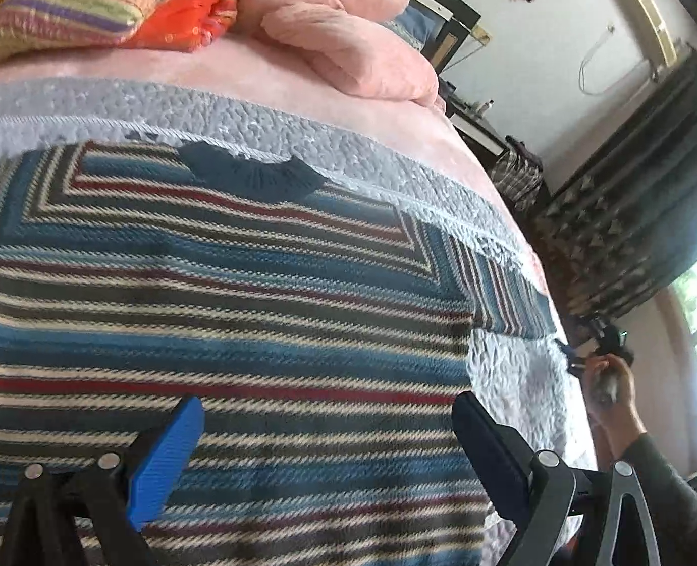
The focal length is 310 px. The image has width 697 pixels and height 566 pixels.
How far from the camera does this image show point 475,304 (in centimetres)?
43.1

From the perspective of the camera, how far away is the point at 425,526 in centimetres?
21.5

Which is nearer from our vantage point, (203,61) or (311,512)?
(311,512)

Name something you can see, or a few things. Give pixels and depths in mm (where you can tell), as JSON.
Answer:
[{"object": "striped cushion", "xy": [74, 8]}, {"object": "grey quilt", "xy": [276, 119], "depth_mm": 449}, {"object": "striped knit sweater", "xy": [226, 326], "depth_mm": 230}]

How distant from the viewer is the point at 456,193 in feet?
2.079

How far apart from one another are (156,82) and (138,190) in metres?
0.296

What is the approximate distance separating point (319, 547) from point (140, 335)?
0.211 metres

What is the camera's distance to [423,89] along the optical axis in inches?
31.55

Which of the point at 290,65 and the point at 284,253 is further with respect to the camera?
the point at 290,65

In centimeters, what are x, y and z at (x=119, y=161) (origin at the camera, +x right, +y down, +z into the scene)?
(-24.5, -14.0, 25.0)

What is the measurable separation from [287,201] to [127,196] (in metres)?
0.178

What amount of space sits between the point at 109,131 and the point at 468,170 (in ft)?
2.757

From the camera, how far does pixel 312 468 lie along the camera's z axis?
204 mm

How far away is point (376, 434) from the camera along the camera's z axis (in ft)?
0.807

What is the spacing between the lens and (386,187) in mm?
481

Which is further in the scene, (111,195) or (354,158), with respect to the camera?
(354,158)

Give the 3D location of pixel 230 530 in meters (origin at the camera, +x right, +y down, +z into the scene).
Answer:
(-0.078, 0.167, 0.148)

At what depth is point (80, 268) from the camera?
0.597ft
